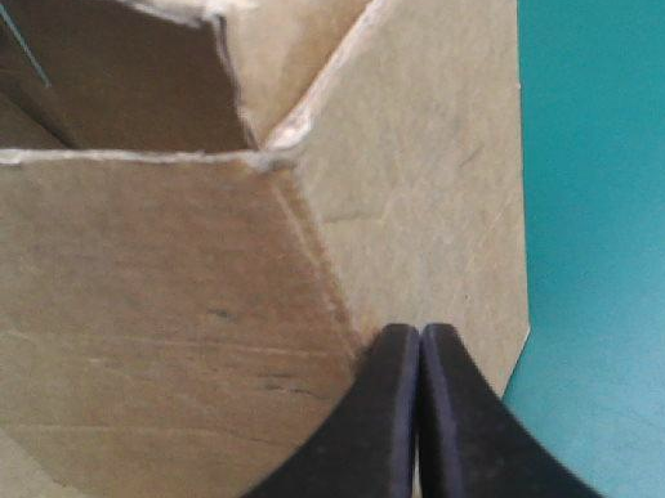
**Question:** relative position of the box at <281, 176> wrt fingertips in gripper coords
A) left: 1.9cm; up: 4.6cm; back: 2.2cm B) left: 1.9cm; down: 4.6cm; back: 2.2cm
**Answer:** A) left: 1.9cm; up: 4.6cm; back: 2.2cm

